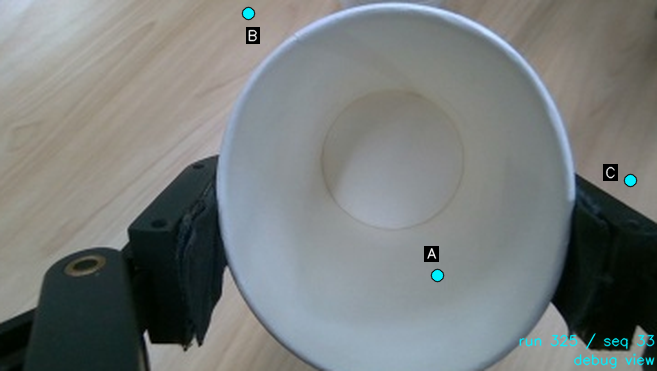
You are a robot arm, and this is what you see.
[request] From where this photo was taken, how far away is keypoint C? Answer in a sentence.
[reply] I'd estimate 27.7 centimetres.
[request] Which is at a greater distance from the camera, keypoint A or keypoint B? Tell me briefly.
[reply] Keypoint B, I'd say.
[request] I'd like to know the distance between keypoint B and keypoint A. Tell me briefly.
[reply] roughly 23.3 centimetres
